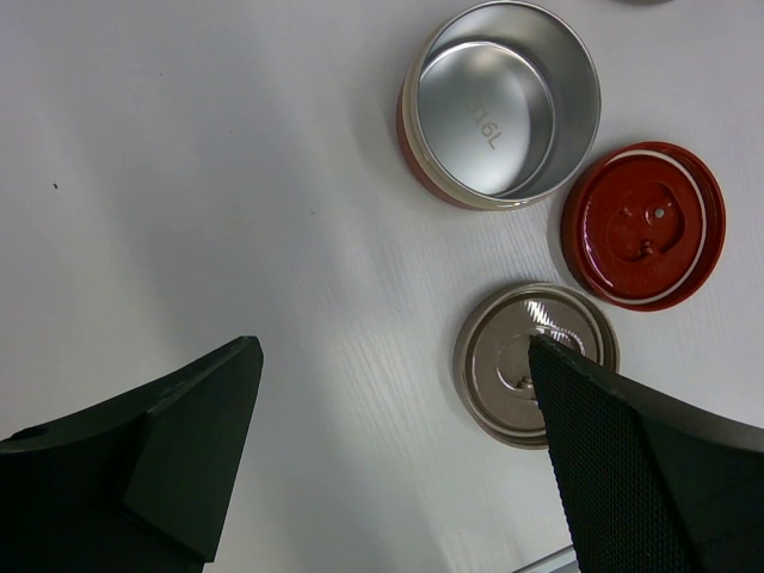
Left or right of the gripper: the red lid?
right
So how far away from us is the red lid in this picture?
about 32.9 centimeters
